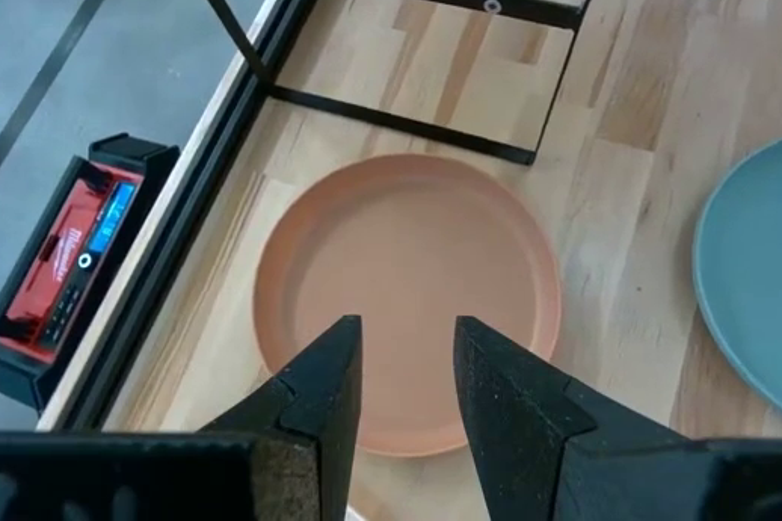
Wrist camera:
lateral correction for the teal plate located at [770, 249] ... Right 22.6 cm
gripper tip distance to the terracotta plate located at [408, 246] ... 21.5 cm
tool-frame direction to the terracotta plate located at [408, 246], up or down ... Down
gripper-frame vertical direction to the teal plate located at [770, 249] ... Down
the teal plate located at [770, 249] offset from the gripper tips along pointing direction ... 17.4 cm
